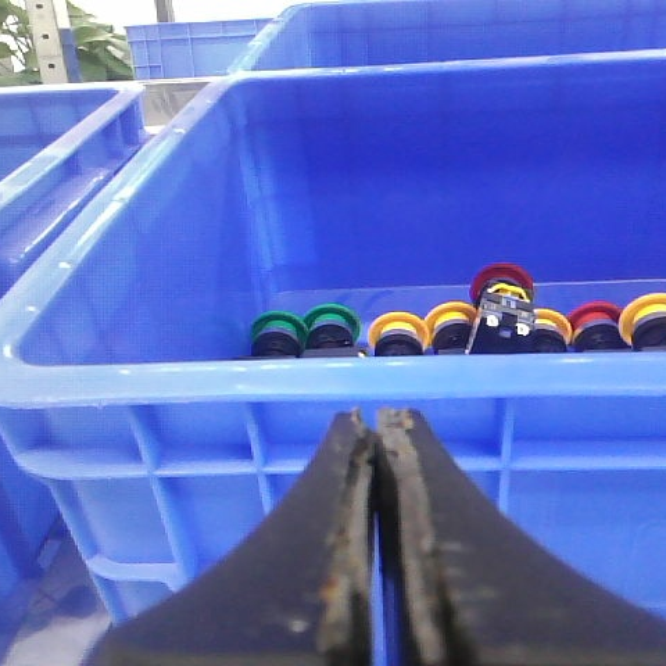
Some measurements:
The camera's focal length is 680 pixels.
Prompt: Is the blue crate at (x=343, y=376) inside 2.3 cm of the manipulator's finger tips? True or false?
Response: False

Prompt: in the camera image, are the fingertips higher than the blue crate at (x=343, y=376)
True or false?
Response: False

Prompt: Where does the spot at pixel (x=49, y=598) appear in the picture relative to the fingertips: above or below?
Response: Below

